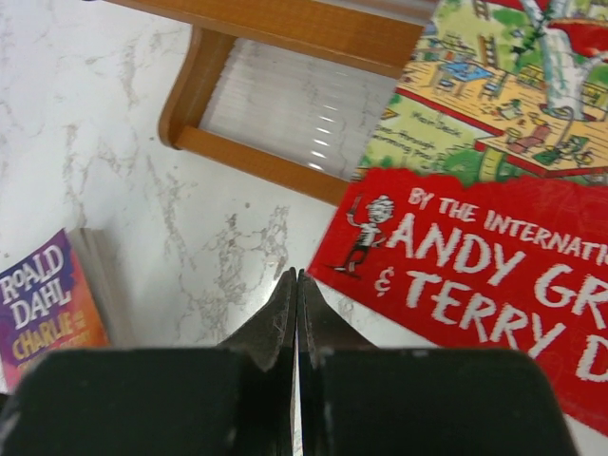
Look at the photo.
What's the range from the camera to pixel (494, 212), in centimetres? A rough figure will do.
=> 9
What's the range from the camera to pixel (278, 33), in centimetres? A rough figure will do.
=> 16
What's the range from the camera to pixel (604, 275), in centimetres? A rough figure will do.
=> 8
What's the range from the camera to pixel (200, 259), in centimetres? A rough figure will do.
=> 32
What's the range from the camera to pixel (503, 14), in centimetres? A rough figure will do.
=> 10
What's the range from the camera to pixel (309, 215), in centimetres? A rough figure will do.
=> 31
